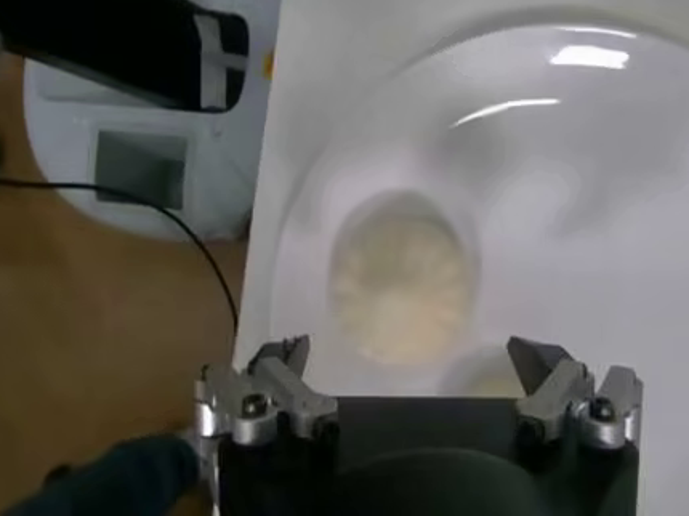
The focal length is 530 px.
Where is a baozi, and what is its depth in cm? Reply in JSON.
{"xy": [404, 282], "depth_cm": 31.1}
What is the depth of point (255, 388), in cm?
15.8
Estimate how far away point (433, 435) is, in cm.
14.9
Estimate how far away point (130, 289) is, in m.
1.147
